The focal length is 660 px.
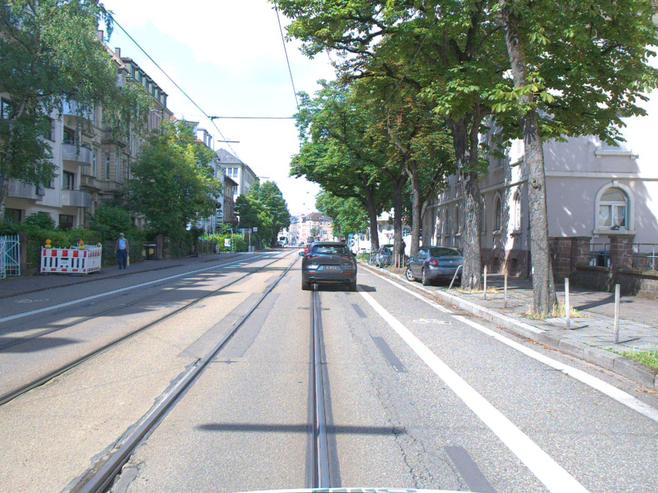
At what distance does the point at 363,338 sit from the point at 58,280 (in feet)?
56.7

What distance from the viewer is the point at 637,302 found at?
16385 mm

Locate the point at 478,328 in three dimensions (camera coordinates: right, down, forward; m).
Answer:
(2.94, 1.53, 13.04)

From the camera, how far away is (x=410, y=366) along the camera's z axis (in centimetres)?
850

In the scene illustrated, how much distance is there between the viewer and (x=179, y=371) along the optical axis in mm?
7896

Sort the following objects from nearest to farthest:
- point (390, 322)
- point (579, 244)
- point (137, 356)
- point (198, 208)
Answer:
point (137, 356) → point (390, 322) → point (579, 244) → point (198, 208)

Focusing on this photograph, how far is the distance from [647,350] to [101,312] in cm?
1065

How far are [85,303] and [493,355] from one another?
1065 cm

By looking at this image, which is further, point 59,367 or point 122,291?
point 122,291

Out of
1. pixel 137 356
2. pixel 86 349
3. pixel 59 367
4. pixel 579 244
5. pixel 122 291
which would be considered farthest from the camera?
pixel 579 244

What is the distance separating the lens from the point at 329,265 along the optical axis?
20.4 m

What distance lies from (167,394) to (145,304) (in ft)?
32.4

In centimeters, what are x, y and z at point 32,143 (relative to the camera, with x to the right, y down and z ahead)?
(-1277, -425, 2860)

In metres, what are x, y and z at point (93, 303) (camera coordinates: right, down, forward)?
(-5.84, 1.35, 16.47)

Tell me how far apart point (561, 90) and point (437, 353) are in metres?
10.2

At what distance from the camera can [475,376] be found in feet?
26.2

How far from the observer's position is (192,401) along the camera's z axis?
6587 mm

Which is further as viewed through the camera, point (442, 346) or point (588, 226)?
point (588, 226)

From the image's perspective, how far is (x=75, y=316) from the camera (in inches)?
535

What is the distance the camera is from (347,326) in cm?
1241

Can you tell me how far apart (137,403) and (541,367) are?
5.31 metres

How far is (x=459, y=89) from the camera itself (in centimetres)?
1674

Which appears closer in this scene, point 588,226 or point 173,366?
point 173,366
